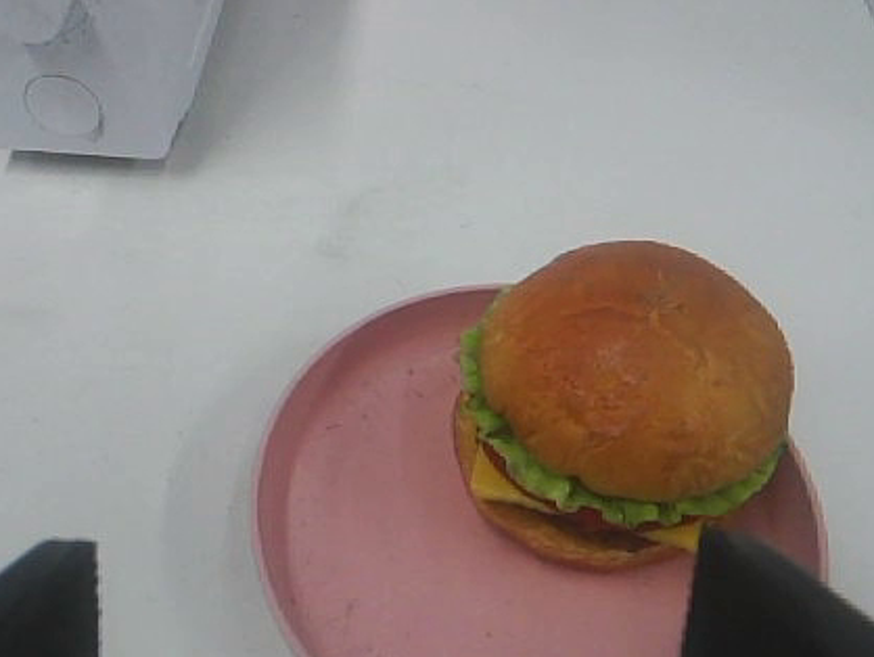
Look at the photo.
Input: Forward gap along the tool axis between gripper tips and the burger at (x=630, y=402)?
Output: 19.7cm.
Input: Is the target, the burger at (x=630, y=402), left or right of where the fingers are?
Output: Right.
